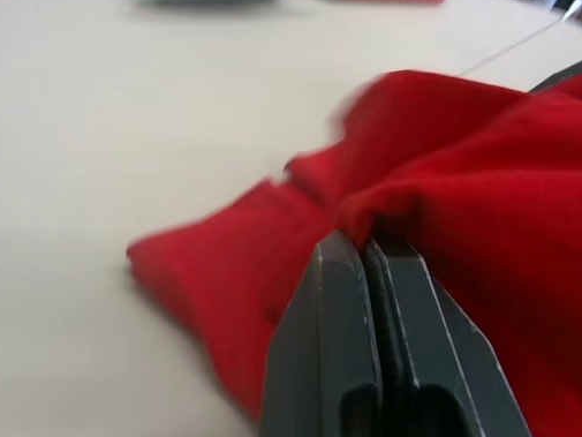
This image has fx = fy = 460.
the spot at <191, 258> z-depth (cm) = 16
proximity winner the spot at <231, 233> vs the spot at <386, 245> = spot at <386, 245>
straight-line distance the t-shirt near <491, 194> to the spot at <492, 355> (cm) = 3
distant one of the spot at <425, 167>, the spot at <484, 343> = spot at <425, 167>
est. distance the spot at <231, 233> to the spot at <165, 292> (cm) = 3
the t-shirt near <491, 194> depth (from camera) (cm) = 8
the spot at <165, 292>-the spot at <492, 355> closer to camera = spot at <492, 355>
